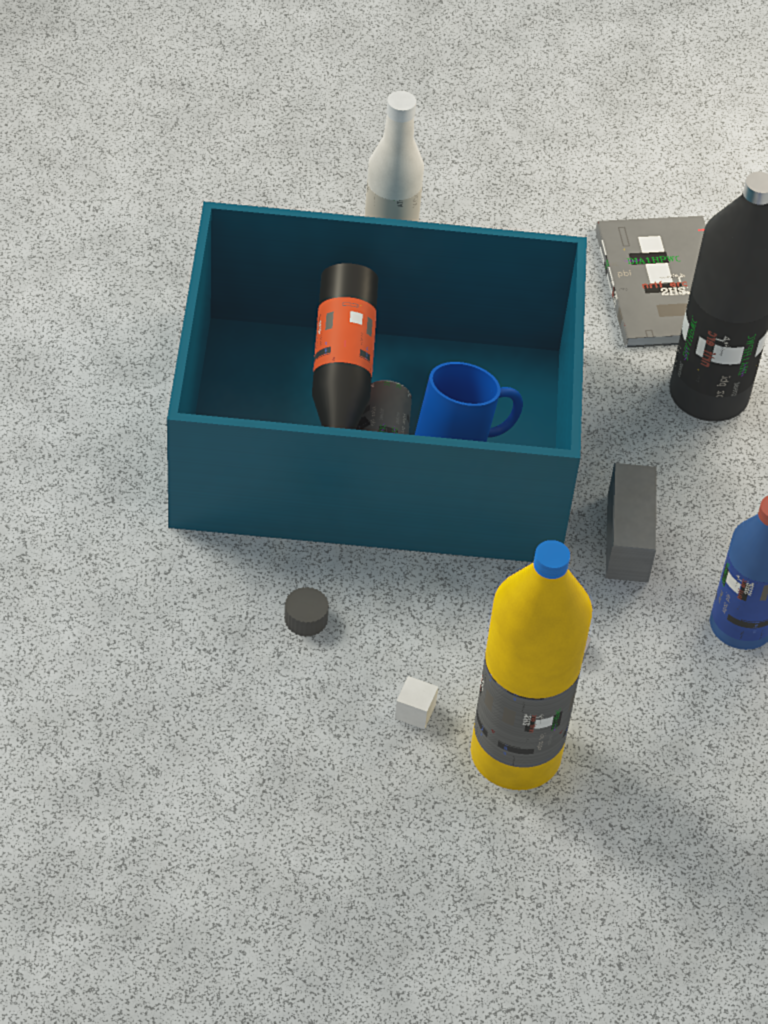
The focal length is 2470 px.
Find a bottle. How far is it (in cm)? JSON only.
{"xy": [396, 165], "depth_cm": 262.9}
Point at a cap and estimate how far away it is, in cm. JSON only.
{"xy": [306, 611], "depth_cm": 242.5}
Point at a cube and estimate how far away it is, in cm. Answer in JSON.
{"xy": [416, 702], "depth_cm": 235.7}
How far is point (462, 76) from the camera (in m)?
2.960
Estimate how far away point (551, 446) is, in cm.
260.3
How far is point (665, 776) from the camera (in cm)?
235.9
